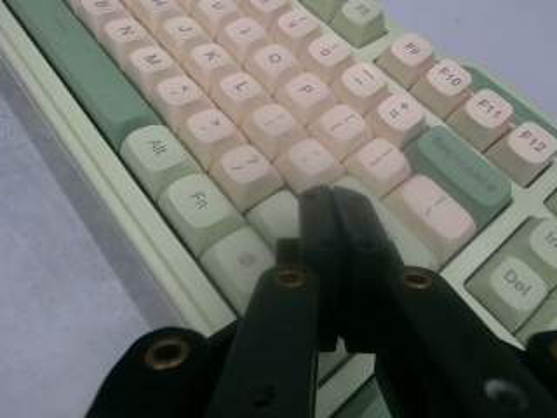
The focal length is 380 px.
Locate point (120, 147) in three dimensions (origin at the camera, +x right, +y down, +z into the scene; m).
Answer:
(-0.051, -0.020, 0.125)

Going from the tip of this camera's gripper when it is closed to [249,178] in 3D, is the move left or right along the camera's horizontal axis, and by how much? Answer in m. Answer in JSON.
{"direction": "left", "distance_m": 0.023}

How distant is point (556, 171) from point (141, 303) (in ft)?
0.493

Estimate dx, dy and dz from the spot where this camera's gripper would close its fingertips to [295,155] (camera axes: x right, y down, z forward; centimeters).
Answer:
(-0.9, -2.6, 0.9)

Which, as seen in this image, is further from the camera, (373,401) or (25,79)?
(25,79)

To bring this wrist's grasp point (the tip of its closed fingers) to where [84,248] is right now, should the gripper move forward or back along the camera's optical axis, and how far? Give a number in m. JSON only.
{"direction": "forward", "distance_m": 0.018}

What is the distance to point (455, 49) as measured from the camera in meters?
0.214

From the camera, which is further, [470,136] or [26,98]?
[26,98]

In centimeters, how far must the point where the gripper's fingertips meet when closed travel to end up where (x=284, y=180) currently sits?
2.4

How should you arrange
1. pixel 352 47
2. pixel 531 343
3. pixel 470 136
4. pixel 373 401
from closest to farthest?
pixel 531 343 < pixel 373 401 < pixel 470 136 < pixel 352 47

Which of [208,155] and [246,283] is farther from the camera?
[208,155]

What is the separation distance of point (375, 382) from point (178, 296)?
5.6 cm

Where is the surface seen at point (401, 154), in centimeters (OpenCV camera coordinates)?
(4.1, -1.8, 12.4)

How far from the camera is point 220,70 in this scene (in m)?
0.138

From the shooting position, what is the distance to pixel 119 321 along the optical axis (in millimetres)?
119

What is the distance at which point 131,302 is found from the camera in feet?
0.401

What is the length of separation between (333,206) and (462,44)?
18.4 cm

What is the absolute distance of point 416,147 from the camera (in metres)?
0.125

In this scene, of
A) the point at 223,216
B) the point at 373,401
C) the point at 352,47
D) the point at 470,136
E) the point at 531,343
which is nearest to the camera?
the point at 531,343

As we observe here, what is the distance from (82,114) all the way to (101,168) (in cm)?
2.4

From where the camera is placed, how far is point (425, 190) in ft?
0.384

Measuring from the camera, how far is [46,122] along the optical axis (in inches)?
5.55

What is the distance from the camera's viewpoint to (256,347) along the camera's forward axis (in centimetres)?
5.8

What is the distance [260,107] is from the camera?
132 mm

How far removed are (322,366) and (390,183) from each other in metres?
0.062

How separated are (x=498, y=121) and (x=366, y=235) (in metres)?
0.084

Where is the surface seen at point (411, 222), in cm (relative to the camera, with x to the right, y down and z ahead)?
(4.1, 0.4, 11.4)
